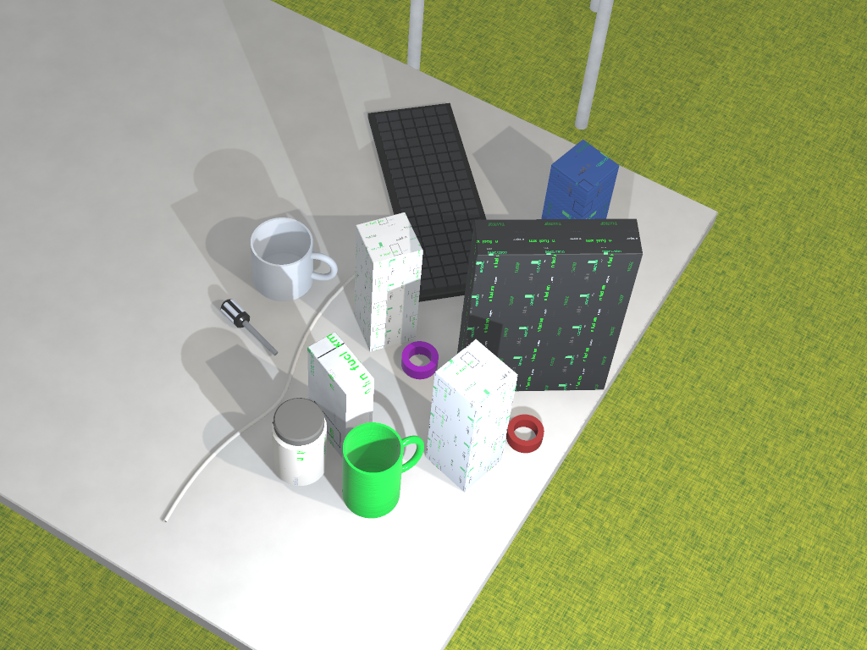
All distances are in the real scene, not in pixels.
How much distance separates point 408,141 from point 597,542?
0.857 meters

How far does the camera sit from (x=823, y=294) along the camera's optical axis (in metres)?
2.963

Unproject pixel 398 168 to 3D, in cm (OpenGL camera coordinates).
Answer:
(-5.3, 23.5, -216.4)

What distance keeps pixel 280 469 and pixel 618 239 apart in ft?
1.694

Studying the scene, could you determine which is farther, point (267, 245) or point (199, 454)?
point (267, 245)

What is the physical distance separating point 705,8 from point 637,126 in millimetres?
433

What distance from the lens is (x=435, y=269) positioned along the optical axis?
2.057m

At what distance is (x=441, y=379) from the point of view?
68.12 inches

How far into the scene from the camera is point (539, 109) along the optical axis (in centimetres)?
321.4

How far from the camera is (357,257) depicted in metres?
1.903

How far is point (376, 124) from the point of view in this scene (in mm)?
2214

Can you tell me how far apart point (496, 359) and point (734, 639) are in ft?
3.365

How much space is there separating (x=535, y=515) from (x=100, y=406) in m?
0.982

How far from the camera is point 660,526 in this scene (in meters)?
2.635

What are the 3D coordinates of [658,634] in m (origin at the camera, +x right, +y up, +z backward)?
(0.391, -0.538, -2.514)

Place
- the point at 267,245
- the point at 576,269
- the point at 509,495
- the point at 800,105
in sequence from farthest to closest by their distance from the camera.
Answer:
the point at 800,105 > the point at 267,245 > the point at 509,495 > the point at 576,269

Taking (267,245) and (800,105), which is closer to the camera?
(267,245)

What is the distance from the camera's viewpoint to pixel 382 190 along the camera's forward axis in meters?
2.158

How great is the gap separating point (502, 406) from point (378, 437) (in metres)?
0.166

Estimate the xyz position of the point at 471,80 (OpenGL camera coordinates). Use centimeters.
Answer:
(8.5, 54.9, -325.3)

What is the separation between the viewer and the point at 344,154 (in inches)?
86.38

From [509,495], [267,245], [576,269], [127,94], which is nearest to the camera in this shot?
[576,269]

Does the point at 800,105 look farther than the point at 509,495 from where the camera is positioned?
Yes
